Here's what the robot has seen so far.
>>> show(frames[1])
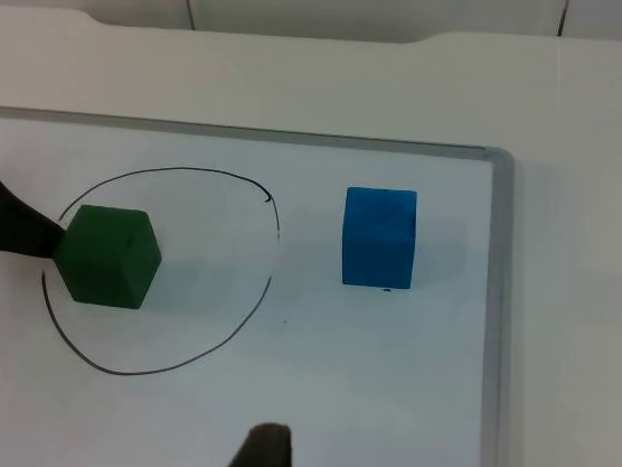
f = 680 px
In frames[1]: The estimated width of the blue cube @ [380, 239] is forty-eight millimetres.
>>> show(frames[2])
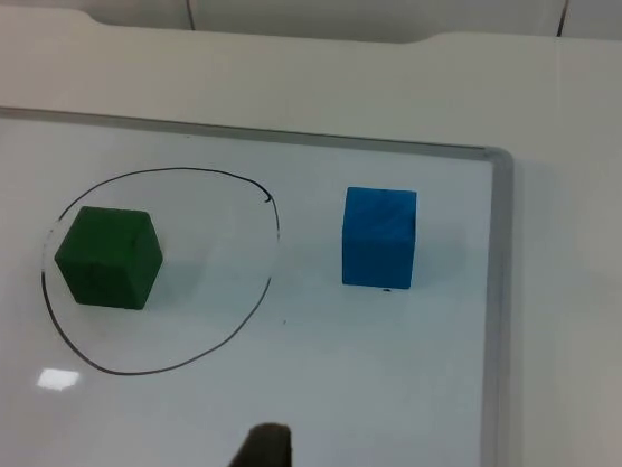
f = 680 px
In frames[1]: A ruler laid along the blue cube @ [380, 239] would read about sixty-nine millimetres.
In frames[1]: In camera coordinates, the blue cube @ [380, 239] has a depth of four hundred forty-three millimetres.
